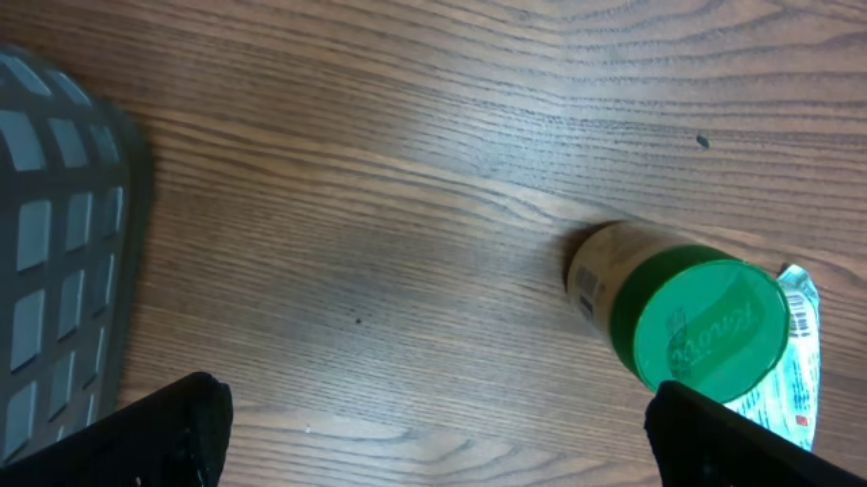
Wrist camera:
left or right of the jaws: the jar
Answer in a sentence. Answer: The lateral correction needed for the jar is to the right.
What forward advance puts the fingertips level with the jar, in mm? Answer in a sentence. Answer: The approach depth from the fingertips to the jar is about 75 mm.
